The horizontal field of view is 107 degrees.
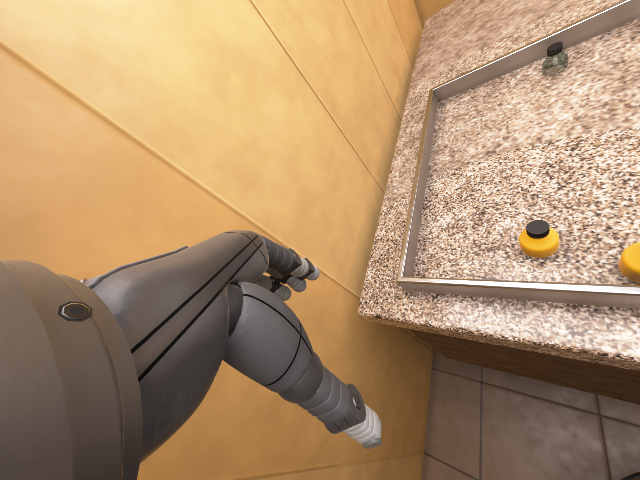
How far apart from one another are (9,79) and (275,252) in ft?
1.373

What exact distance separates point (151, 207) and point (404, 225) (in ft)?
2.089

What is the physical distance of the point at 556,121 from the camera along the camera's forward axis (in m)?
0.610

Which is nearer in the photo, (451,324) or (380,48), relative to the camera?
(451,324)

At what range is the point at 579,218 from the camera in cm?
48.0

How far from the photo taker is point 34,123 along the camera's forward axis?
0.291 m

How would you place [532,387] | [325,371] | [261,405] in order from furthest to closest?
[532,387] > [261,405] > [325,371]

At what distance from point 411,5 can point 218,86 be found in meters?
1.598

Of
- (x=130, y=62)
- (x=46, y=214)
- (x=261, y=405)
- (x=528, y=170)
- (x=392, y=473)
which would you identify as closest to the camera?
(x=46, y=214)

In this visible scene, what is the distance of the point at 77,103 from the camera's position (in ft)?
1.051

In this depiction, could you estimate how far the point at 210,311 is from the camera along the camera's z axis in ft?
0.199

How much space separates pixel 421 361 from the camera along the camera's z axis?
45.52 inches

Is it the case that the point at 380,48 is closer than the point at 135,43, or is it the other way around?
the point at 135,43

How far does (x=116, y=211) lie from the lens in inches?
13.51

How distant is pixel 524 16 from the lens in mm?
888

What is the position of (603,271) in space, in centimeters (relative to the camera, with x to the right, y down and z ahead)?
(50.1, 5.6, 42.1)

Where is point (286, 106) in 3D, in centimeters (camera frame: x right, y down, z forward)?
(-8.5, -33.8, 60.4)

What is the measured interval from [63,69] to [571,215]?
2.917 feet

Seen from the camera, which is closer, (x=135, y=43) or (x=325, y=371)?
(x=325, y=371)

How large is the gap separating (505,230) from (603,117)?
0.341 meters

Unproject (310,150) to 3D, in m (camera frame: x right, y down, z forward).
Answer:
(-0.026, -0.248, 0.661)

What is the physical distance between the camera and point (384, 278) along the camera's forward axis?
0.683m

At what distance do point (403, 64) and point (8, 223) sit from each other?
1534mm
